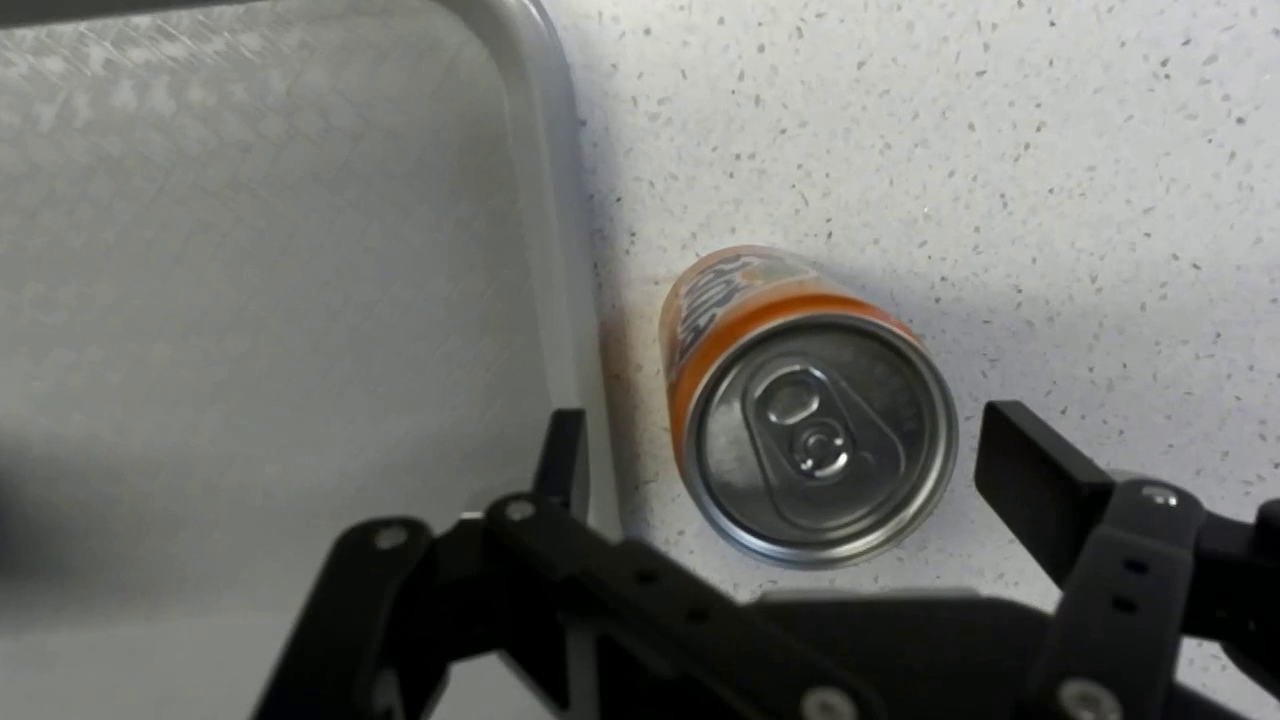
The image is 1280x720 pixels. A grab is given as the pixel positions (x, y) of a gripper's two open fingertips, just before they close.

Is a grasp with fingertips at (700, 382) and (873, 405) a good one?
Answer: No

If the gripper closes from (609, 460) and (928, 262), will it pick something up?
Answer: Yes

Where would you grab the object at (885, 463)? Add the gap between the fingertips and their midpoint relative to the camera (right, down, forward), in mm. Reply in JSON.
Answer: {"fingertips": [[651, 486], [926, 302]], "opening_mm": 77, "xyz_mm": [32, 11, 171]}

